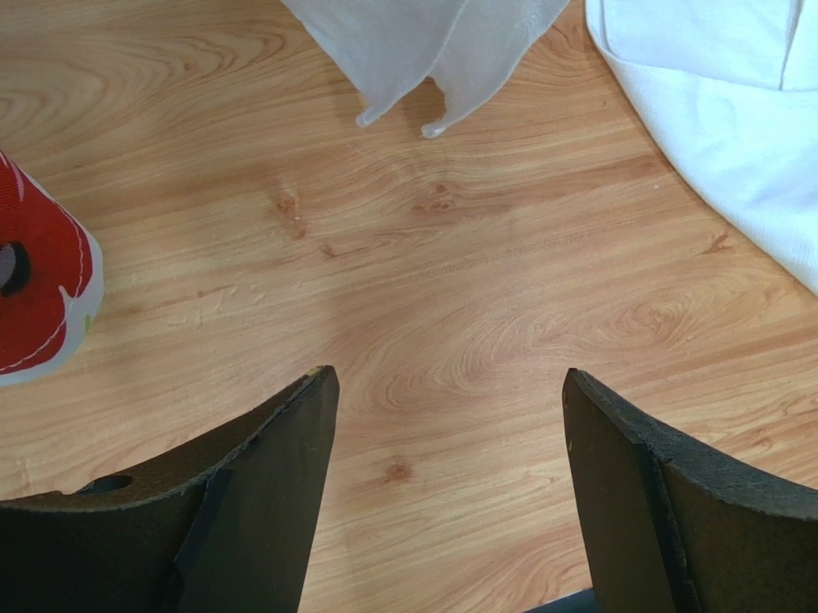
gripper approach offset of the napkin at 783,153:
253 millimetres
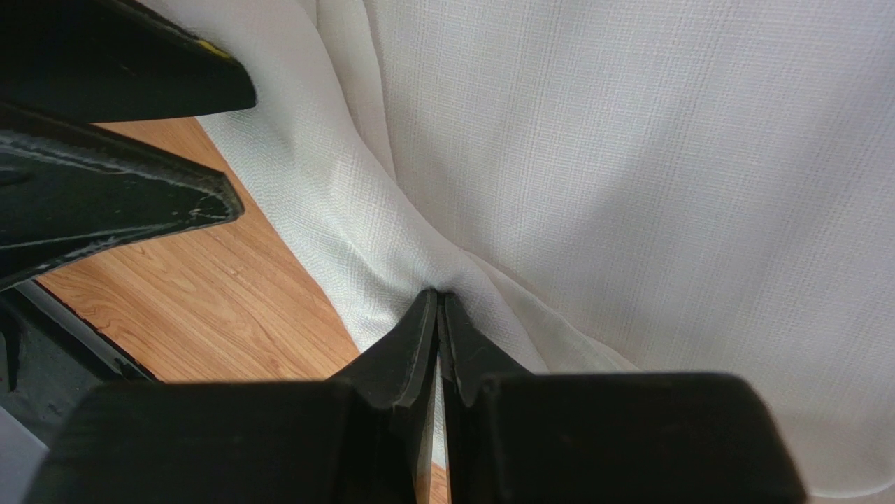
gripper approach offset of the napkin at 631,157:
15 millimetres
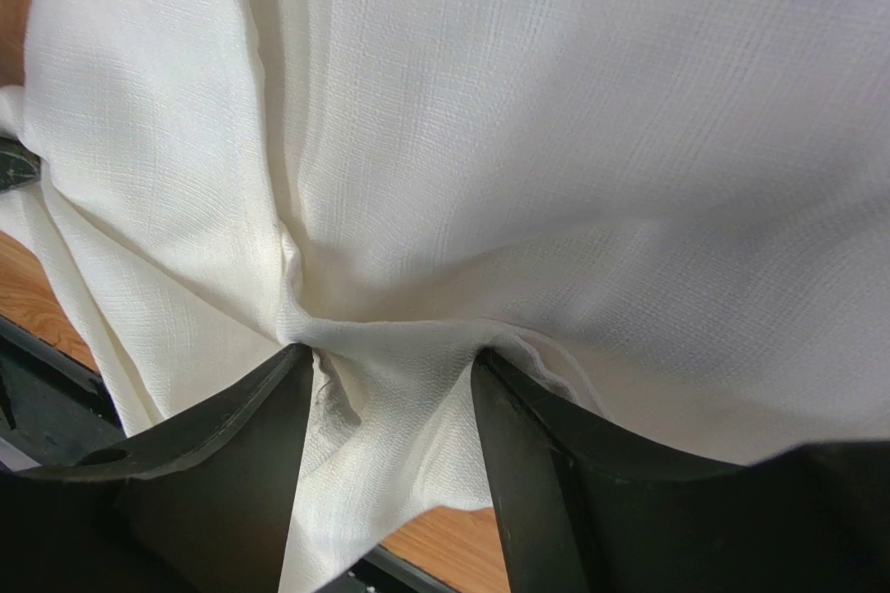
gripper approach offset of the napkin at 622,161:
7 millimetres
